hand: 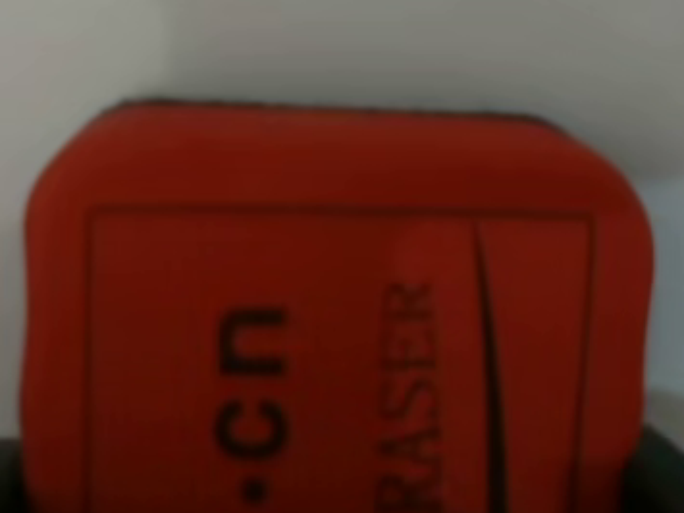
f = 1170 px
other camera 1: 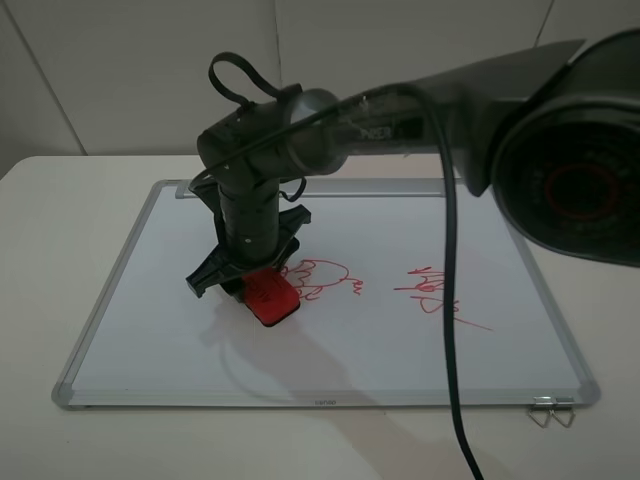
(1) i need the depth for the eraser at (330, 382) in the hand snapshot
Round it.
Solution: Approximately 10 cm.
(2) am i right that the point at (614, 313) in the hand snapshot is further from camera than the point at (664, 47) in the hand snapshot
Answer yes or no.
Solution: no
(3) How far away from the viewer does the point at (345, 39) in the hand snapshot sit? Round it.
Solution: It's roughly 13 cm from the lens.
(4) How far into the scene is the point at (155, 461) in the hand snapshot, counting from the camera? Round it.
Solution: Looks like 10 cm.
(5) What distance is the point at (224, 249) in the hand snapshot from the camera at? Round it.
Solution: About 10 cm.
